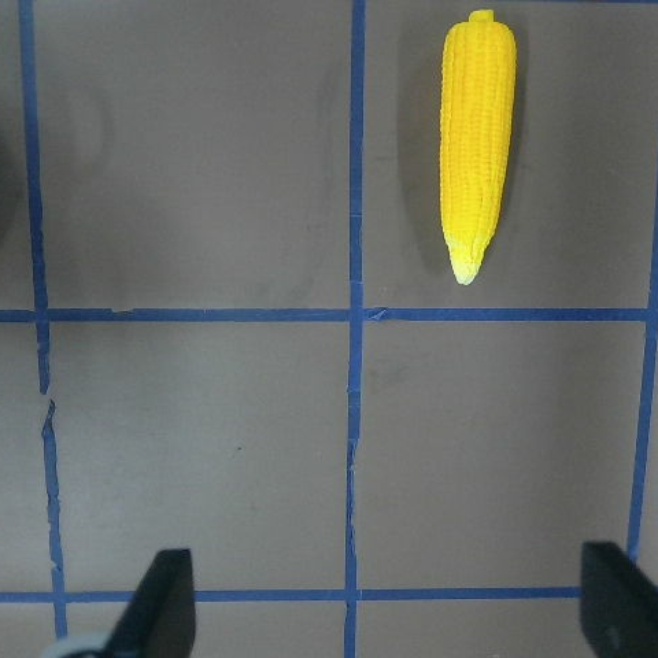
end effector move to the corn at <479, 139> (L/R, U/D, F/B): 0.08m right, 0.16m up, 0.30m forward
